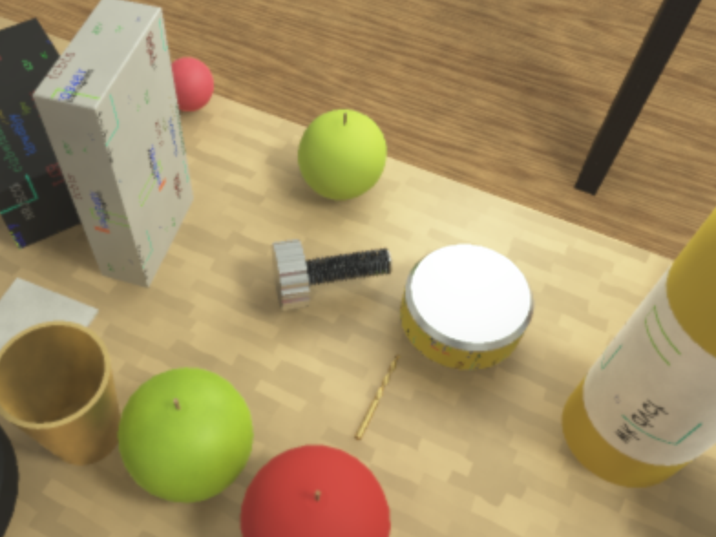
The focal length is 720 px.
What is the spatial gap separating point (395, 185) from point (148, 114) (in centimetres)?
21.5

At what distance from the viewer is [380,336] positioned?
50.4cm

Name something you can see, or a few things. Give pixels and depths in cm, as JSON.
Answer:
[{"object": "cup", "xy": [57, 388], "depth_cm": 43.2}, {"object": "ball", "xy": [192, 83], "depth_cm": 58.7}]

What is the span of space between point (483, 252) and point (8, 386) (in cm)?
31.8

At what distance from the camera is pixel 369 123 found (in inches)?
21.39

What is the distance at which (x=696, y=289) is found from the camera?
33.1 centimetres

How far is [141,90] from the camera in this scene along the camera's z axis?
42.6cm

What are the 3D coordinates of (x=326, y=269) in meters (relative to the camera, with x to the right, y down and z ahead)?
(-0.022, 0.001, 0.496)

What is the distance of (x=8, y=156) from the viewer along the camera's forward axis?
494 millimetres

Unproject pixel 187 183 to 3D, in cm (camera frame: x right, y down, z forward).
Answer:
(-12.9, -6.4, 53.9)

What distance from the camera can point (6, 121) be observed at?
513 millimetres

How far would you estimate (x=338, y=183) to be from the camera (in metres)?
0.54

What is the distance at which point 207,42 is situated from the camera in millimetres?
2004
